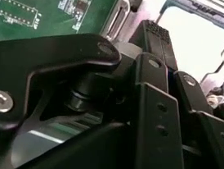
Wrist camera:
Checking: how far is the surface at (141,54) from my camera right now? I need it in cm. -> 12.7 centimeters
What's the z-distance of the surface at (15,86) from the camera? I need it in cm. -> 8.0 centimeters
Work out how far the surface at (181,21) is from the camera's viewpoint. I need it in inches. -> 6.4 inches
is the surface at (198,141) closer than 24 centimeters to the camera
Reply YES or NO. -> YES
